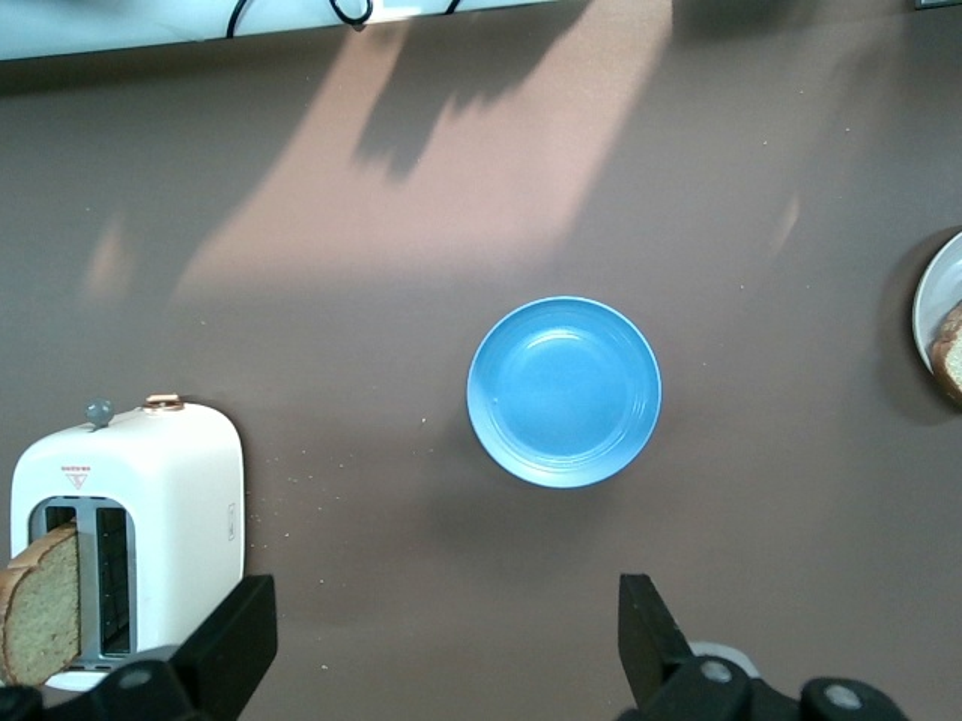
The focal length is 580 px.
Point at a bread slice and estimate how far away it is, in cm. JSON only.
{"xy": [41, 579], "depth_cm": 44.3}
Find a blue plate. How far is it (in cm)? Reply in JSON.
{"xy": [562, 379], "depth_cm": 61.6}
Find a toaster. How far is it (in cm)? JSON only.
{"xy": [148, 481], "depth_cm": 47.3}
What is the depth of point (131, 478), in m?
0.470
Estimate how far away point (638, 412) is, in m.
0.607
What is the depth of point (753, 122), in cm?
59.9
